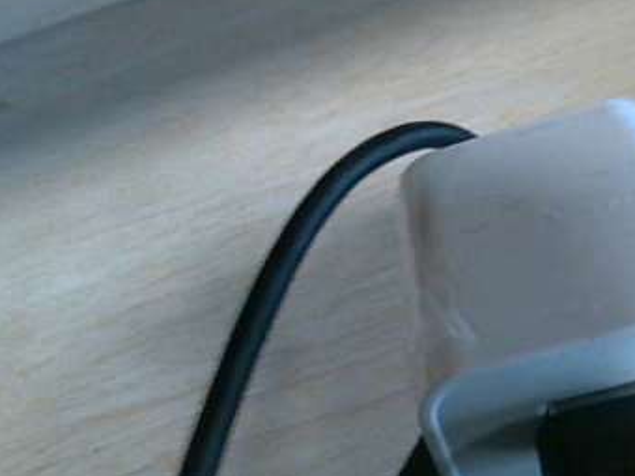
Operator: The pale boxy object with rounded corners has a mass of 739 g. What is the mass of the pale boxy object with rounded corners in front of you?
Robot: 739 g
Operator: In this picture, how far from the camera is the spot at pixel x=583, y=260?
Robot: about 0.077 metres
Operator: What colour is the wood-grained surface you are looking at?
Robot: The surface is a pale beige.
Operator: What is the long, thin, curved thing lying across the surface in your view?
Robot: A cable
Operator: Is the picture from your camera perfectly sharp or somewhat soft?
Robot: Somewhat soft
